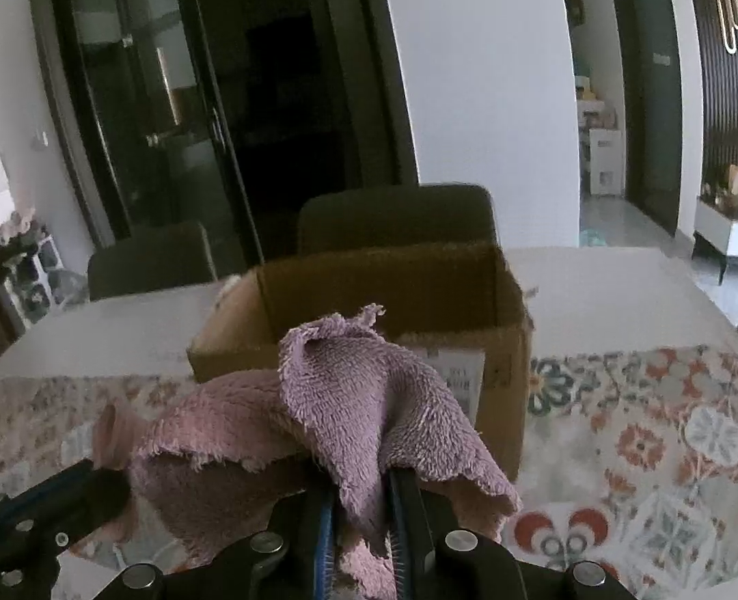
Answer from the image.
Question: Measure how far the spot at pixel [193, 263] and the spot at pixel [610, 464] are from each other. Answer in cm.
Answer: Just about 82.1 centimeters.

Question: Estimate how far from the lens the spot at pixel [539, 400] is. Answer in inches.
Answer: About 15.1 inches from the camera.

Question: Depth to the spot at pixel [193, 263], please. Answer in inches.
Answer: That's 33.0 inches.

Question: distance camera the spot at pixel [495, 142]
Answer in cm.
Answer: 135.5 centimeters.

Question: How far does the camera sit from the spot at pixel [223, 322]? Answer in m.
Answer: Roughly 0.332 meters.

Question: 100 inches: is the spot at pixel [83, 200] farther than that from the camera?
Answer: No.

